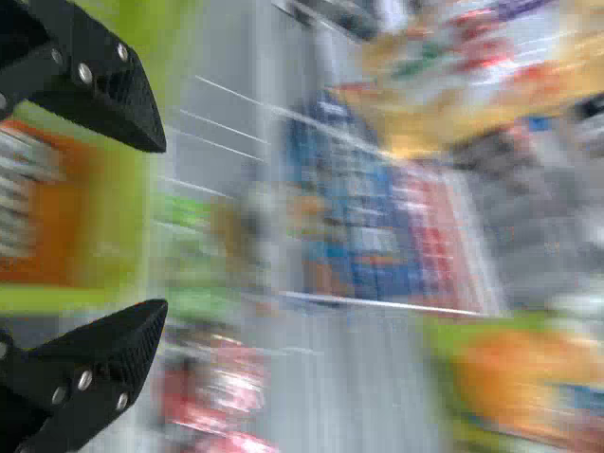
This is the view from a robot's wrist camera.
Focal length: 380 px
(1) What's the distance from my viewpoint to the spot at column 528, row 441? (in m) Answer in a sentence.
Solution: The depth of the spot at column 528, row 441 is 0.245 meters.
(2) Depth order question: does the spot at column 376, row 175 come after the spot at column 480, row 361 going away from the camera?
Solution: Yes
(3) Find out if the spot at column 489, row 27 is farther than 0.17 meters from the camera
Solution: Yes
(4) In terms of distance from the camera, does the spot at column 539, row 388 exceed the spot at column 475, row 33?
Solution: No
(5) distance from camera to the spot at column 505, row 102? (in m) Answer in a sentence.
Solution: The photo places the spot at column 505, row 102 at a depth of 0.353 meters.
